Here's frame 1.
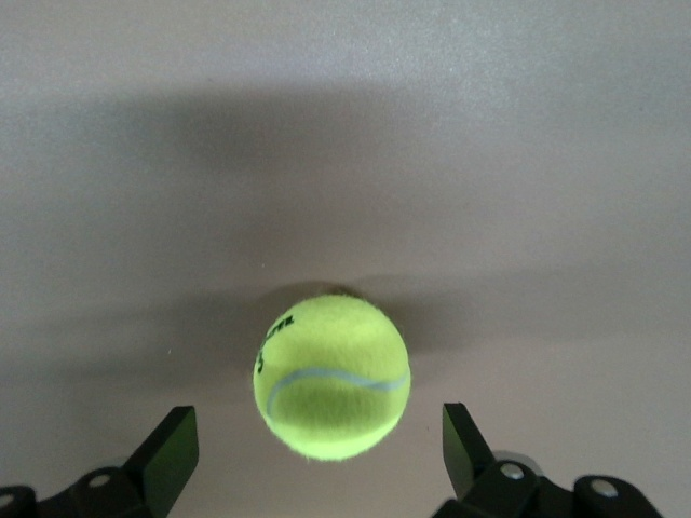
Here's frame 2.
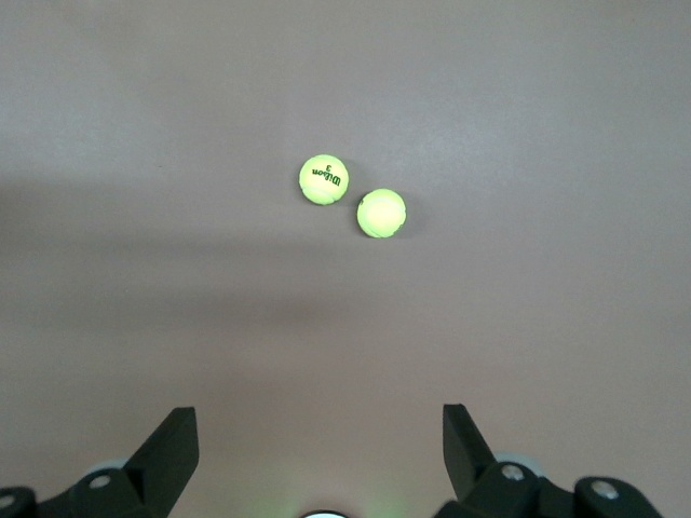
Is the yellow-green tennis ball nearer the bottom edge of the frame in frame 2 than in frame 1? No
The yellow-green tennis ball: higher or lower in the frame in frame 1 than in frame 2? Lower
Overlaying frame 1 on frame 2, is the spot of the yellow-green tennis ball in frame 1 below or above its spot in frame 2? Below
